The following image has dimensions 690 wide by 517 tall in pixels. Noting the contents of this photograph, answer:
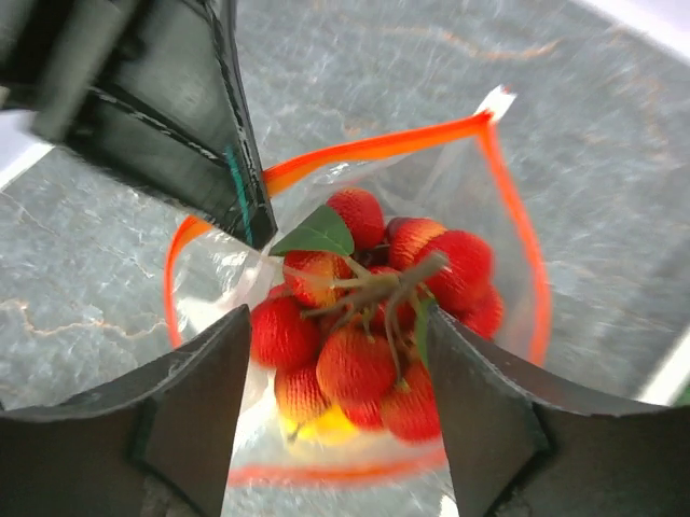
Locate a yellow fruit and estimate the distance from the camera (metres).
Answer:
(325, 425), 0.219 metres

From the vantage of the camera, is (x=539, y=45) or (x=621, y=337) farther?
(x=539, y=45)

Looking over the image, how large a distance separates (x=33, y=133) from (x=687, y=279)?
0.430 m

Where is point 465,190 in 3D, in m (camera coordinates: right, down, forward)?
(0.113, -0.064, 0.391)

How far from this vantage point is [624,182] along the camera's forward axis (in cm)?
36.8

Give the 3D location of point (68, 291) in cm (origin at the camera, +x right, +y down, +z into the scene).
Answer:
(-28.5, 3.3, 43.3)

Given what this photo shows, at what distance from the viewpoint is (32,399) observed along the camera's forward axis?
404 mm

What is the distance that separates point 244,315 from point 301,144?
328 millimetres

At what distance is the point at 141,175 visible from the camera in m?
0.148

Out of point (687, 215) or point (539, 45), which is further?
point (539, 45)

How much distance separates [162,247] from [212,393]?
0.362 m

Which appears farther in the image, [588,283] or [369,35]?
[369,35]

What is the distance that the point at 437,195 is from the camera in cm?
39.3

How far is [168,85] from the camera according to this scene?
0.137 m

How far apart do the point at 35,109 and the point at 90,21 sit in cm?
3.2

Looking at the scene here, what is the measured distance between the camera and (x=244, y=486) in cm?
34.7

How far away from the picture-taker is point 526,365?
0.093 m

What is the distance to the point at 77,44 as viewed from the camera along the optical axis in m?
0.119
